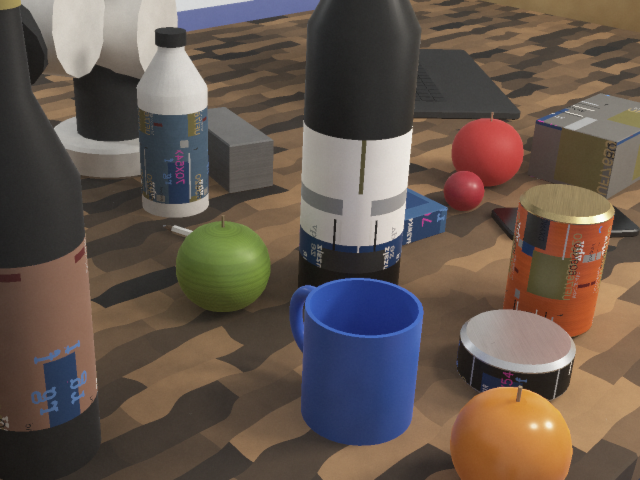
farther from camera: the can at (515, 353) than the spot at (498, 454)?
yes
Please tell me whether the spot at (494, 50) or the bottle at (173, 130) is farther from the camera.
spot at (494, 50)
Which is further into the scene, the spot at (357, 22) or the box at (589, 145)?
box at (589, 145)
